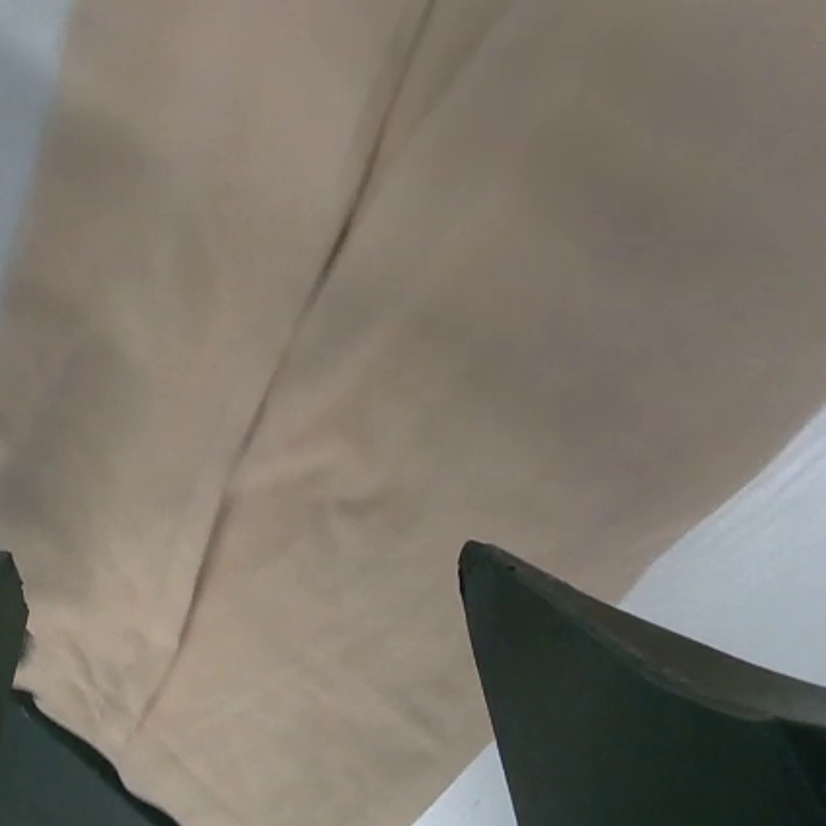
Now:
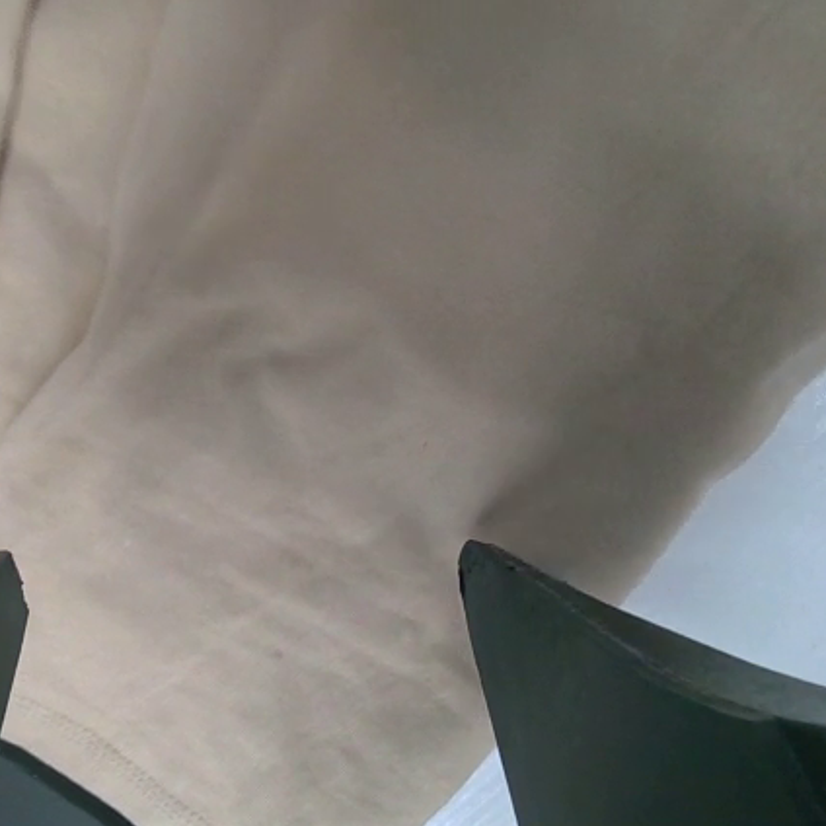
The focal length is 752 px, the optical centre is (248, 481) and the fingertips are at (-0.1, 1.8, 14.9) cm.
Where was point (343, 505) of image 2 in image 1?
[371, 599]
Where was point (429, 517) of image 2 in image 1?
[426, 615]
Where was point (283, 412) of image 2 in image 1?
[338, 534]
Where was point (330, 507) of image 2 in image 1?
[362, 599]
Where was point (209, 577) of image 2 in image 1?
[272, 636]
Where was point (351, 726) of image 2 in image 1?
[356, 754]
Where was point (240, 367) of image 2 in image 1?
[315, 502]
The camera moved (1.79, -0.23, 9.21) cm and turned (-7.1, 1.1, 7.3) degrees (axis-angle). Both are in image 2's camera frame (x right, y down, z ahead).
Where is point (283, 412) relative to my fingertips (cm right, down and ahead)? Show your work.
Same point in image 1: (338, 534)
Lens distortion: small
With the camera's turn undone = (338, 534) rotated by (7.1, -1.1, -7.3) degrees = (323, 430)
Disparity in x = 323 - 283 = 40 px
Pixels from centre = 323 - 248 = 75 px
Depth = (focal length * move right - pixels from centre * move ahead) / disparity = (752 * 1.79 - 75 * 9.21) / 40 = (1346.08 - 690.75) / 40 = 655.33 / 40 = 16.4 cm
Right of the camera = (x - centre x) * depth / focal length = (283 - 248) * 16.4 / 752 = 0.8 cm
Down from the camera = (y - centre y) * depth / focal length = (412 - 481) * 16.4 / 752 = -1.5 cm
Offset = (right, down, depth) - fingertips = (0.8, -1.5, 16.4) - (-0.1, 1.8, 14.9) = (0.9, -3.3, 1.5) cm
Between the fingers? no
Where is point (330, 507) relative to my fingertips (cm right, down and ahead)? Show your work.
Same point in image 1: (362, 599)
Lens distortion: small, but the parallax is too slight for a reliable depth
Estimated depth ~ 16.4 cm
Right of the camera = (x - centre x) * depth / focal length = (330 - 248) * 16.4 / 752 = 1.8 cm
Down from the camera = (y - centre y) * depth / focal length = (507 - 481) * 16.4 / 752 = 0.6 cm
Offset = (right, down, depth) - fingertips = (1.8, 0.6, 16.4) - (-0.1, 1.8, 14.9) = (1.9, -1.2, 1.5) cm
Between the fingers? no
